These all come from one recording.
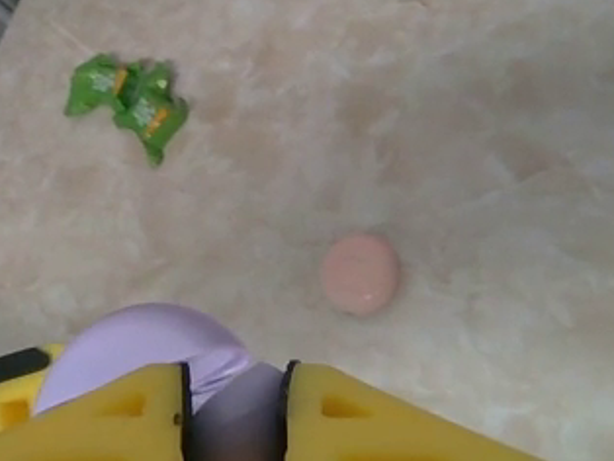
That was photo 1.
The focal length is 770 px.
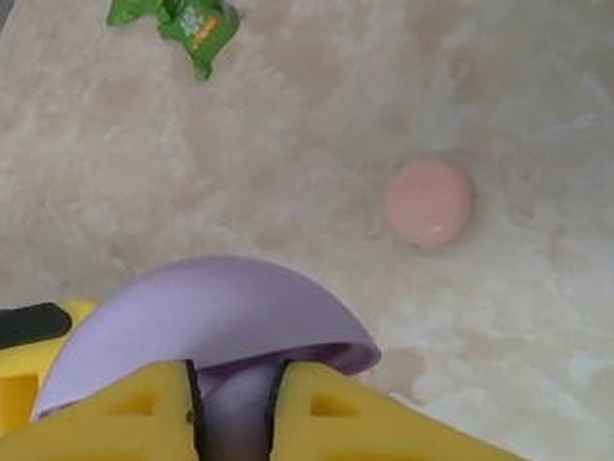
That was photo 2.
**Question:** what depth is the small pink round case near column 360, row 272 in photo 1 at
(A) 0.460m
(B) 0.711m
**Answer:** (A) 0.460m

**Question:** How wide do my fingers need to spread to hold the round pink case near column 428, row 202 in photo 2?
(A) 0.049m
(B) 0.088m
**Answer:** (A) 0.049m

